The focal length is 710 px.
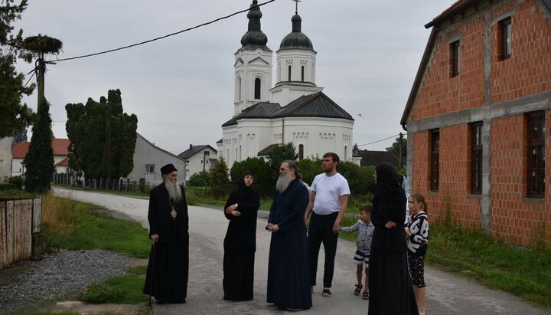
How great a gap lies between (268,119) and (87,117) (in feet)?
71.5

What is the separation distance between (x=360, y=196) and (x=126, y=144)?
72.5 feet

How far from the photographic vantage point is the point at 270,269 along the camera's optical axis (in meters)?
9.38

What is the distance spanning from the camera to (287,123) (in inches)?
2975

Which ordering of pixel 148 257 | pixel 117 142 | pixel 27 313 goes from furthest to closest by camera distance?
1. pixel 117 142
2. pixel 148 257
3. pixel 27 313

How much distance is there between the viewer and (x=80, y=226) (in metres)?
18.5

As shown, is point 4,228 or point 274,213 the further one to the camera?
point 4,228

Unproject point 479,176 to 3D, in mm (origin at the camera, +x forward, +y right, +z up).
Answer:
(17781, 5088, -477)

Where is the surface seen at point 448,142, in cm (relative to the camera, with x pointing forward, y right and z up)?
(1922, 465, 41)

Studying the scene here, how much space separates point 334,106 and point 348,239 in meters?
59.4

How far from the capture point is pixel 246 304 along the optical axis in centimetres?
935

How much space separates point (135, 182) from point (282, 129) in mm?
22790

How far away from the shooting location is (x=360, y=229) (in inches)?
397

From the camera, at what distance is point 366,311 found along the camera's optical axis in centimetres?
881

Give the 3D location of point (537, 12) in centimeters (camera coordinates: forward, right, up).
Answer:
(1518, 558, 308)

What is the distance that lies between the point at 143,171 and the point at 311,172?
110 feet

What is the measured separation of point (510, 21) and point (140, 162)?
204ft

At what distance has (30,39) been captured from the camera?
39.4ft

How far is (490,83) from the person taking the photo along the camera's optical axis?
55.8 feet

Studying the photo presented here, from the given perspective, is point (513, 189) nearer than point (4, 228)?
No

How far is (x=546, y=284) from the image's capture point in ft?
36.2

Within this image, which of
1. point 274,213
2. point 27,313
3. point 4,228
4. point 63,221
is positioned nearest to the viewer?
point 27,313
